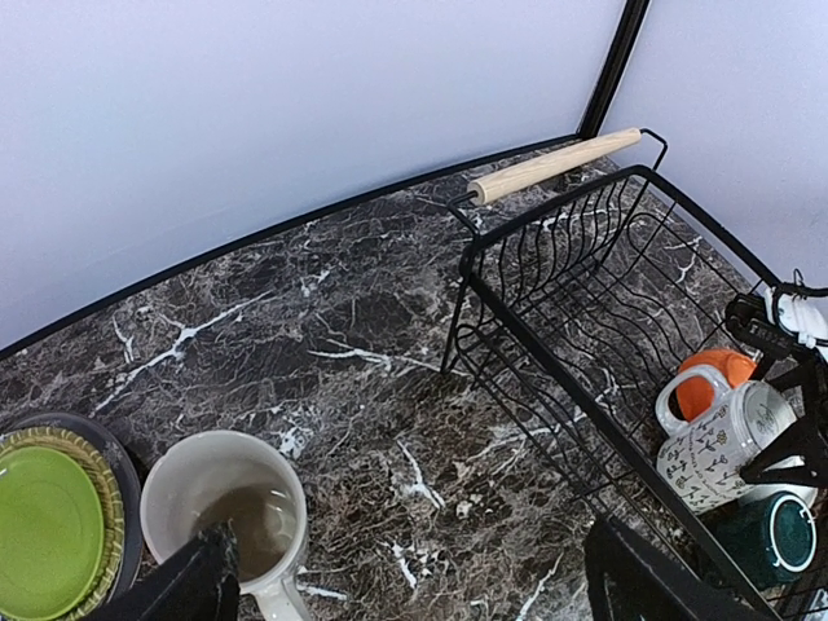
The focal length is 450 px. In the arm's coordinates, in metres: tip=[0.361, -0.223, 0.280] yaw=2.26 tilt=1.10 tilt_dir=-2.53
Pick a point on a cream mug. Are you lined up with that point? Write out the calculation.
Cream mug: at (214, 478)
Going straight down, the gripper lands at: (368, 593)
Error right in the picture ≈ -0.104 m
Error up in the picture ≈ 0.060 m
Picture right, in the arm's axes = (cos(yaw), sin(yaw)) = (cos(2.26), sin(2.26)) = (-0.636, 0.772)
Picture up, in the arm's axes = (-sin(yaw), cos(yaw)) = (-0.772, -0.636)
Move = error right * picture right + error up * picture up = -0.104 * (-0.636, 0.772) + 0.060 * (-0.772, -0.636) = (0.020, -0.118) m
New position = tip + move = (0.361, -0.223) + (0.020, -0.118) = (0.381, -0.341) m
Length of the move = sqrt(0.020^2 + (-0.118)^2) = 0.120 m
Lined up (within 0.02 m)? 0.120 >= 0.02, so no
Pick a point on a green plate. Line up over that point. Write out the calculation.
Green plate: at (49, 505)
Going straight down, the gripper lands at: (368, 593)
Error right in the picture ≈ -0.267 m
Error up in the picture ≈ 0.025 m
Picture right, in the arm's axes = (cos(yaw), sin(yaw)) = (cos(2.26), sin(2.26)) = (-0.636, 0.772)
Picture up, in the arm's axes = (-sin(yaw), cos(yaw)) = (-0.772, -0.636)
Move = error right * picture right + error up * picture up = -0.267 * (-0.636, 0.772) + 0.025 * (-0.772, -0.636) = (0.151, -0.222) m
New position = tip + move = (0.361, -0.223) + (0.151, -0.222) = (0.512, -0.445) m
Length of the move = sqrt(0.151^2 + (-0.222)^2) = 0.268 m
Lined up already (within 0.02 m)? 0.268 >= 0.02, so no
